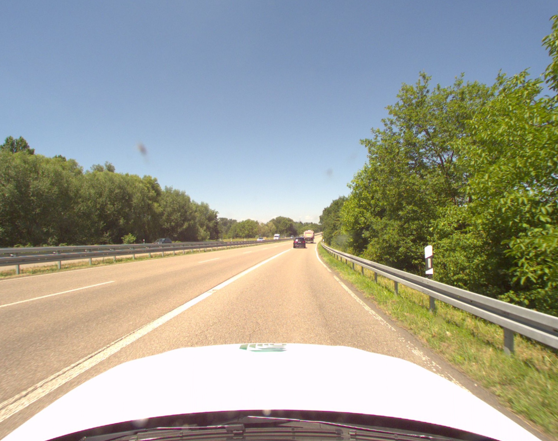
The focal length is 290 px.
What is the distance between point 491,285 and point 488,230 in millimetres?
1184

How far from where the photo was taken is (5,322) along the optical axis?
4509mm

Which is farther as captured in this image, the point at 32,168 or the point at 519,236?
the point at 32,168

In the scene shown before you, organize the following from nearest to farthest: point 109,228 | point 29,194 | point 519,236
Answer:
point 519,236, point 29,194, point 109,228

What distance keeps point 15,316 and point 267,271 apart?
353 inches

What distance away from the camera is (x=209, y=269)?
13.1m

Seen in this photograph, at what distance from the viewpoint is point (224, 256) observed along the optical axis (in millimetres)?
22309

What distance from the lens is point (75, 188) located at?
118ft

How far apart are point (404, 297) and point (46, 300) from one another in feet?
27.3

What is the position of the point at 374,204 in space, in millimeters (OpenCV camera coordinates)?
(5842, -923, 18579)

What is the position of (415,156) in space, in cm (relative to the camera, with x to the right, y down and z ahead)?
(514, -240, 1158)

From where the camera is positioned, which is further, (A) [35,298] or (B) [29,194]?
(B) [29,194]

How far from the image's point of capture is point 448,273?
23.3 ft

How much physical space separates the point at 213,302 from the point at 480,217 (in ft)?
19.5

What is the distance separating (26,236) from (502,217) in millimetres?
40142

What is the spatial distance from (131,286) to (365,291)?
682 centimetres

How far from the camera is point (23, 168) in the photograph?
99.9 feet

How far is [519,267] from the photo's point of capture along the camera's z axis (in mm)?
4797

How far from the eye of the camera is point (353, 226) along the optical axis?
20.4m

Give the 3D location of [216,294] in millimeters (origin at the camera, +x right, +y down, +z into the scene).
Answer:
(-1667, 1920, 7460)

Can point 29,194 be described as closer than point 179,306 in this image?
No

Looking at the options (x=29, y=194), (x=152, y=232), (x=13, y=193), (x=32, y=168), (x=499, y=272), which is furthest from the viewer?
(x=152, y=232)

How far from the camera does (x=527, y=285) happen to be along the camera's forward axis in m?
5.54
